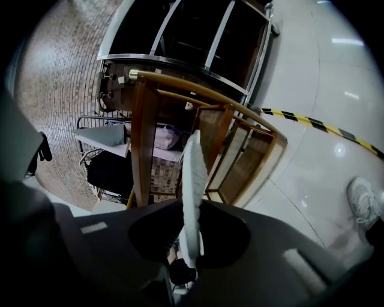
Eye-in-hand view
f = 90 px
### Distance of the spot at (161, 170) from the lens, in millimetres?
1146 millimetres

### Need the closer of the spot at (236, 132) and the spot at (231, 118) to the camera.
the spot at (231, 118)

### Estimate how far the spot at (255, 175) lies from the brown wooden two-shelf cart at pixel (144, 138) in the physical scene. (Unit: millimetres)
480 millimetres

